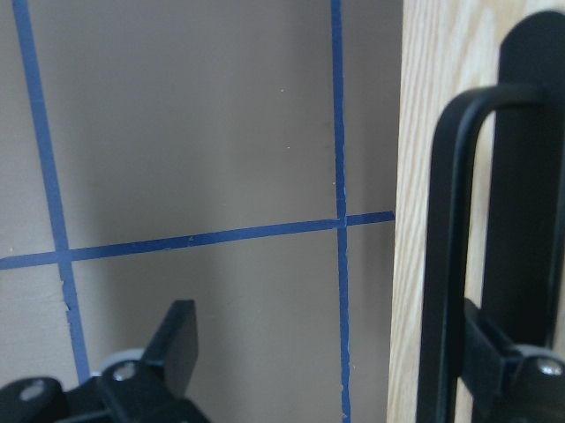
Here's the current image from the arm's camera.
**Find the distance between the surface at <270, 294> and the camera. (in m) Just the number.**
0.383

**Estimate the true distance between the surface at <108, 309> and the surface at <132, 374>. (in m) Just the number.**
0.277

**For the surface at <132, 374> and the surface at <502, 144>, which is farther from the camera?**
surface at <502, 144>

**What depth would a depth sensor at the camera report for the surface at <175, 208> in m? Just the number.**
0.346

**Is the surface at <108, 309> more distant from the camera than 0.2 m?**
Yes.

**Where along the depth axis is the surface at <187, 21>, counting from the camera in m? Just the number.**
0.322

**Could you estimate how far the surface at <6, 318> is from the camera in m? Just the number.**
0.327

